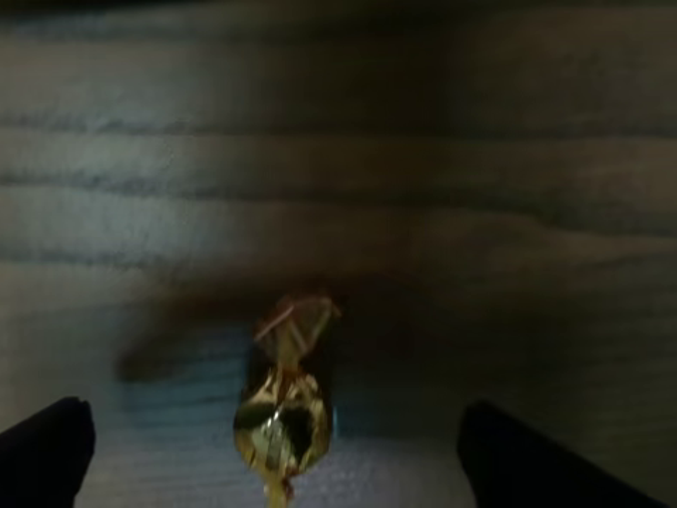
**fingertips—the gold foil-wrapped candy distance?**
Approx. 0.2 inches

